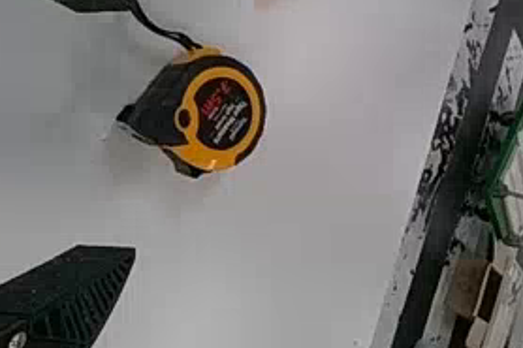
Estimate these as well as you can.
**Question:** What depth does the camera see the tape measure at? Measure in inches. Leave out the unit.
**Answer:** 9.7

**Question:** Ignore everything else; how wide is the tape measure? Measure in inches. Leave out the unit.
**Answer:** 3.0

